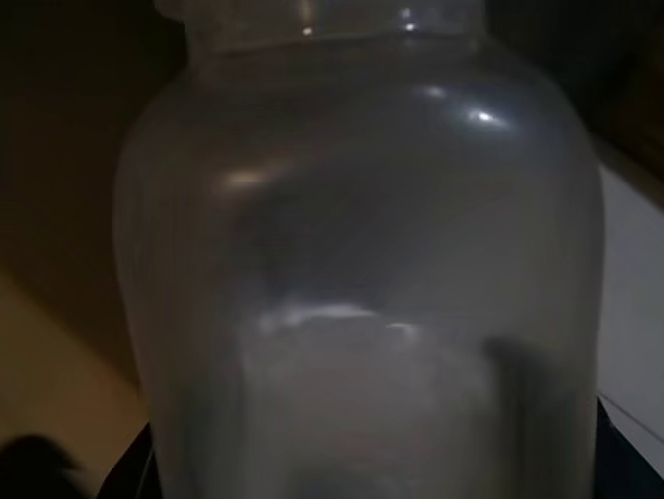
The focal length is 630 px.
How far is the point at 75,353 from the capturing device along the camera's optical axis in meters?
0.800

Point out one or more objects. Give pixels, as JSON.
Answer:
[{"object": "bottle", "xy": [358, 272]}]

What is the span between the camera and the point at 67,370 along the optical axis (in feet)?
2.586

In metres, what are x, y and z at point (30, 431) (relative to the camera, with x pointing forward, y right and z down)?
(0.750, -0.366, 0.221)

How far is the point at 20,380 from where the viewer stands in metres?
0.776

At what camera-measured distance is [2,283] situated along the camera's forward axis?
817 mm

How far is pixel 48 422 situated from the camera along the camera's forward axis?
0.758 metres

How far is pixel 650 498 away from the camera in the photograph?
70 millimetres

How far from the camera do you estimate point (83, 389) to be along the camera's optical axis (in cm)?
78.0

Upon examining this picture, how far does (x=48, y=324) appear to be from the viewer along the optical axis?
0.813 metres
